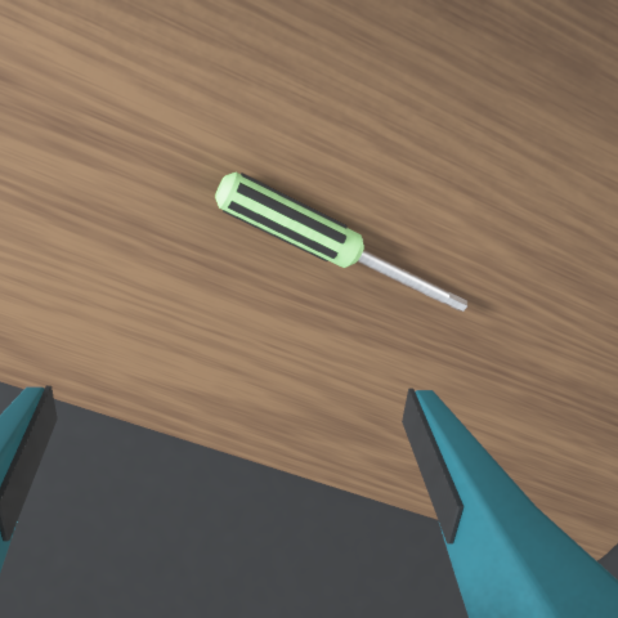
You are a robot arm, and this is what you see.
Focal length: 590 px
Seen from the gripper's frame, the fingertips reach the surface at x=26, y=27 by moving 2.8 inches to the left, 2.5 inches up and 5.0 inches forward.
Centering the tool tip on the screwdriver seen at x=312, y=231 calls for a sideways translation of 1.2 inches to the right.
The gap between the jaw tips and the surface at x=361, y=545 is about 10.0 inches.
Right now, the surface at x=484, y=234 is 6.6 inches from the gripper tips.
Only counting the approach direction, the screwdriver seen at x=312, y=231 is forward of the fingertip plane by 4.4 inches.
